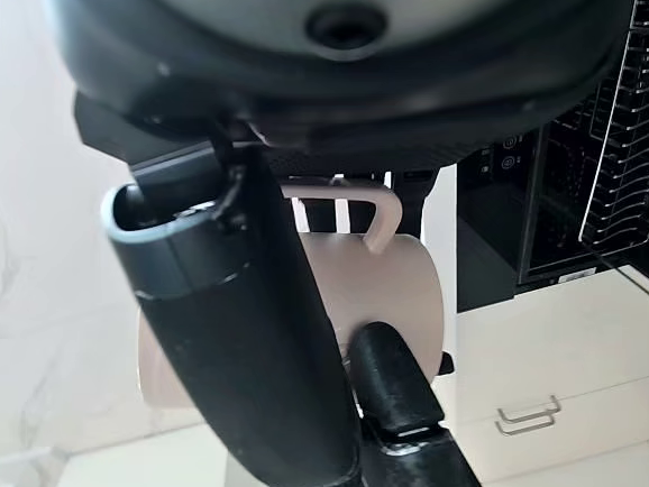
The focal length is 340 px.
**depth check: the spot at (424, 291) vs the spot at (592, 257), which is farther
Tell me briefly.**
The spot at (592, 257) is more distant.

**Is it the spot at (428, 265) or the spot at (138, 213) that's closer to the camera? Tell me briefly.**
The closer one is the spot at (138, 213).

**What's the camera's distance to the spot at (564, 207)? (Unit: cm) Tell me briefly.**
The camera is 46.4 cm from the spot at (564, 207).

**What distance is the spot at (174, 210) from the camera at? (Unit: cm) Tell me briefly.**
6.3 cm.

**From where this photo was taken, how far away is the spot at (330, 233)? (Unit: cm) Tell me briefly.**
That's 15.8 cm.

